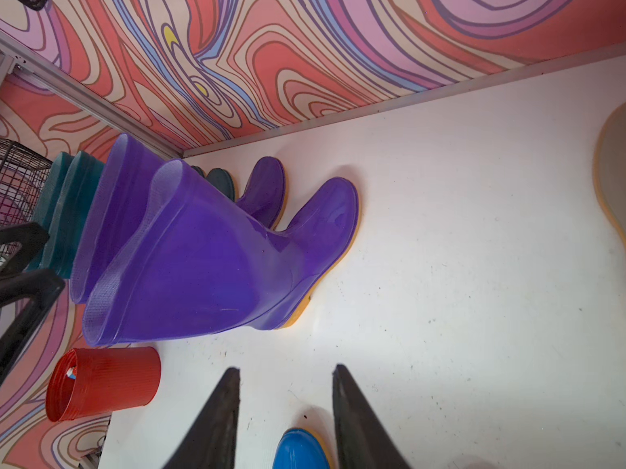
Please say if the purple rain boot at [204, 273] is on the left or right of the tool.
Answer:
Left, no doubt.
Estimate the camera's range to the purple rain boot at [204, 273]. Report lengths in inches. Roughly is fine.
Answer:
10 in from the camera.
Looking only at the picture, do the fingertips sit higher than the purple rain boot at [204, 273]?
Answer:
No.
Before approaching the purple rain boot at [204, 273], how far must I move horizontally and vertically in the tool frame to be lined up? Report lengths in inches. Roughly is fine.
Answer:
Move 3 in to the left and 3 in down.
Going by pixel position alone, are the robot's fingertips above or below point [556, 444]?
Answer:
The robot's fingertips appear above point [556, 444] in the image.
